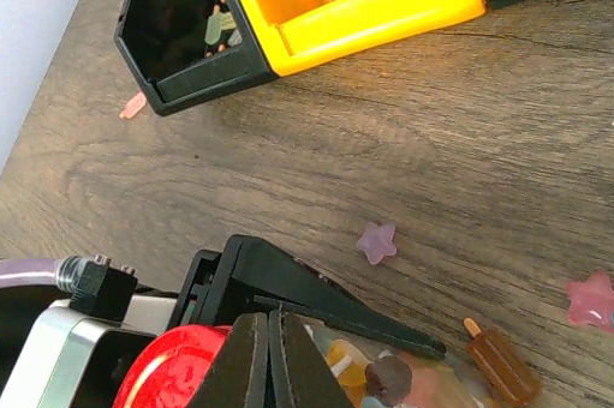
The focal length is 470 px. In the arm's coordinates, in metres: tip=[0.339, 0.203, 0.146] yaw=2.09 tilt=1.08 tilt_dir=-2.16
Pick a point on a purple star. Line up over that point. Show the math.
Purple star: pixel (375, 241)
Where the gripper would land: (467, 375)
Offset right in the image ≈ -0.038 m
Offset up in the image ≈ 0.064 m
Image right, in the arm's axes = (cos(yaw), sin(yaw)) = (cos(2.09), sin(2.09)) = (-0.496, 0.868)
Image up, in the arm's axes = (-sin(yaw), cos(yaw)) = (-0.868, -0.496)
Move = offset right × image right + offset up × image up = -0.038 × (-0.496, 0.868) + 0.064 × (-0.868, -0.496) = (-0.037, -0.065) m
Target = tip + move = (0.339, 0.203) + (-0.037, -0.065) = (0.302, 0.138) m
Distance to move = √((-0.037)² + (-0.065)²) = 0.075 m
Lined up before the move (within 0.02 m)? 0.075 ≥ 0.02, so no
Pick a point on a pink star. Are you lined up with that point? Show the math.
Pink star: pixel (594, 299)
Where the gripper would land: (467, 375)
Offset right in the image ≈ 0.046 m
Offset up in the image ≈ 0.024 m
Image right, in the arm's axes = (cos(yaw), sin(yaw)) = (cos(2.09), sin(2.09)) = (-0.496, 0.868)
Image up, in the arm's axes = (-sin(yaw), cos(yaw)) = (-0.868, -0.496)
Move = offset right × image right + offset up × image up = 0.046 × (-0.496, 0.868) + 0.024 × (-0.868, -0.496) = (-0.044, 0.028) m
Target = tip + move = (0.339, 0.203) + (-0.044, 0.028) = (0.295, 0.231) m
Distance to move = √((-0.044)² + 0.028²) = 0.052 m
Lined up (within 0.02 m)? 0.052 ≥ 0.02, so no
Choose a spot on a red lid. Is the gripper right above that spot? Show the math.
Red lid: pixel (164, 377)
Where the gripper would land: (467, 375)
Offset right in the image ≈ -0.034 m
Offset up in the image ≈ -0.005 m
Image right, in the arm's axes = (cos(yaw), sin(yaw)) = (cos(2.09), sin(2.09)) = (-0.496, 0.868)
Image up, in the arm's axes = (-sin(yaw), cos(yaw)) = (-0.868, -0.496)
Move = offset right × image right + offset up × image up = -0.034 × (-0.496, 0.868) + (-0.005) × (-0.868, -0.496) = (0.021, -0.027) m
Target = tip + move = (0.339, 0.203) + (0.021, -0.027) = (0.360, 0.176) m
Distance to move = √(0.021² + (-0.027)²) = 0.034 m
Lined up (within 0.02 m)? 0.034 ≥ 0.02, so no
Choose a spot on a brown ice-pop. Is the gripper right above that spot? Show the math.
Brown ice-pop: pixel (517, 382)
Where the gripper would land: (467, 375)
Offset right in the image ≈ 0.014 m
Offset up in the image ≈ -0.002 m
Image right, in the arm's axes = (cos(yaw), sin(yaw)) = (cos(2.09), sin(2.09)) = (-0.496, 0.868)
Image up, in the arm's axes = (-sin(yaw), cos(yaw)) = (-0.868, -0.496)
Move = offset right × image right + offset up × image up = 0.014 × (-0.496, 0.868) + (-0.002) × (-0.868, -0.496) = (-0.005, 0.013) m
Target = tip + move = (0.339, 0.203) + (-0.005, 0.013) = (0.334, 0.216) m
Distance to move = √((-0.005)² + 0.013²) = 0.014 m
Lined up (within 0.02 m)? 0.014 < 0.02, so yes
